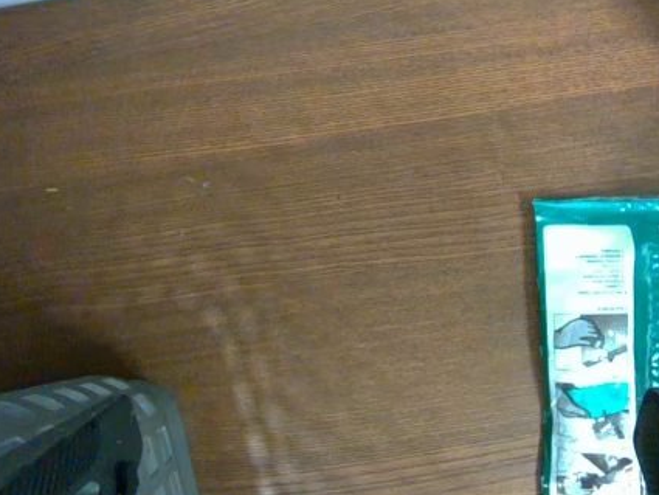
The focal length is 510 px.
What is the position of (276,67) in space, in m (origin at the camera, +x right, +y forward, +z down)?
(-0.040, 0.397, -0.140)

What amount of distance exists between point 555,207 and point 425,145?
0.11m

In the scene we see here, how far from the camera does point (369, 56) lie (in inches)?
15.08

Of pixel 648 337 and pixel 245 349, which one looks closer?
pixel 648 337

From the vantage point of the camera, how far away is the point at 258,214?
0.40 m

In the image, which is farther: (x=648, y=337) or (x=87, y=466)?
(x=648, y=337)

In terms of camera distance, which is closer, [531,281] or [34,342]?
[531,281]

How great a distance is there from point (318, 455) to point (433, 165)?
234 mm

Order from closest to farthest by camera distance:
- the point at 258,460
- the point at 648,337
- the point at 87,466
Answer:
the point at 87,466
the point at 648,337
the point at 258,460

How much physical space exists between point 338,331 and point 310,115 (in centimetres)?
16.6

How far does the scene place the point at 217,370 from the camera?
0.40 m

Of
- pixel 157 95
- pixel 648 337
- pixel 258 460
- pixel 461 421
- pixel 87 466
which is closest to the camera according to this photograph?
pixel 87 466

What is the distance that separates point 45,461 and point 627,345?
35.0 centimetres

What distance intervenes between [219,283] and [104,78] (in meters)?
0.19

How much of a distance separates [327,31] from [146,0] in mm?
151

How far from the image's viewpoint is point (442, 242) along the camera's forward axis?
0.37 metres

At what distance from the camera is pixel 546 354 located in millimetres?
340

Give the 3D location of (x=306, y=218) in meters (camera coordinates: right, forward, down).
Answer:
(-0.017, 0.389, -0.022)

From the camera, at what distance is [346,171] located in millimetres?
384

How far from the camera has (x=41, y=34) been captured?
436 millimetres

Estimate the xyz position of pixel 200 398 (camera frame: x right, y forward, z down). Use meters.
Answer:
(-0.097, 0.400, 0.115)

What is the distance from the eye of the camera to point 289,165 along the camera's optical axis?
39.3 centimetres

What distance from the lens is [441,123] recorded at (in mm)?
371
